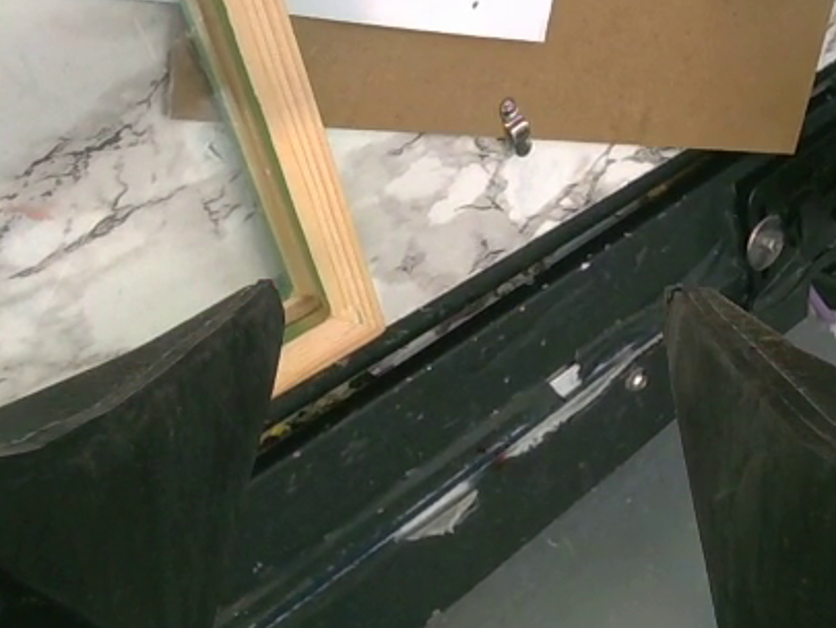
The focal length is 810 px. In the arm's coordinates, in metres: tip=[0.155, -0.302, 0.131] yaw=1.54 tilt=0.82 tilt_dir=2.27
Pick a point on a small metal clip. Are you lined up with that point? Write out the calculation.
Small metal clip: pixel (515, 122)
Going straight down, the gripper lands at: (240, 160)
Offset right in the image ≈ 0.098 m
Offset up in the image ≈ -0.005 m (as if seen from straight overhead; perspective puts the point's pixel above the landing spot)
Image right, in the arm's axes = (cos(yaw), sin(yaw)) = (cos(1.54), sin(1.54)) = (0.031, 1.000)
Image up, in the arm's axes = (-sin(yaw), cos(yaw)) = (-1.000, 0.031)
Move = offset right · image right + offset up · image up = 0.098 · (0.031, 1.000) + (-0.005) · (-1.000, 0.031) = (0.008, 0.098) m
Target = tip + move = (0.155, -0.302) + (0.008, 0.098) = (0.163, -0.204) m
Distance to move = √(0.008² + 0.098²) = 0.098 m
Lined up (within 0.02 m)? 0.098 ≥ 0.02, so no
